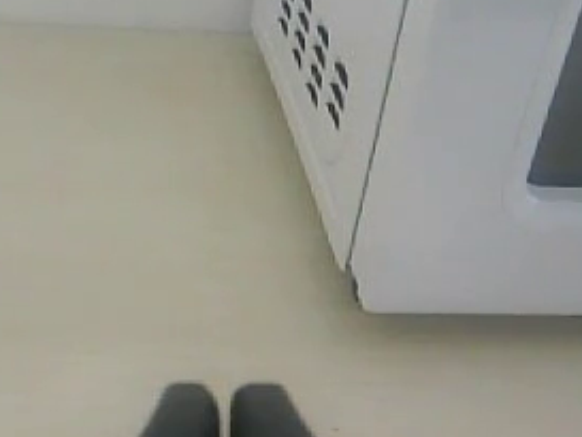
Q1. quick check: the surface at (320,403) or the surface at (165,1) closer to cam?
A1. the surface at (320,403)

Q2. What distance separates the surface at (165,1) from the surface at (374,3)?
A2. around 275 mm

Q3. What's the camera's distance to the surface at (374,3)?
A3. around 421 mm

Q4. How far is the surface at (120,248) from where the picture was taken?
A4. around 470 mm

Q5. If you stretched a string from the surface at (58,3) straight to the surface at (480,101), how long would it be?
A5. around 356 mm

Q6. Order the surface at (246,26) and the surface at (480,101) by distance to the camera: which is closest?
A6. the surface at (480,101)

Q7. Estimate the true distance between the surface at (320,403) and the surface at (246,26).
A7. around 347 mm

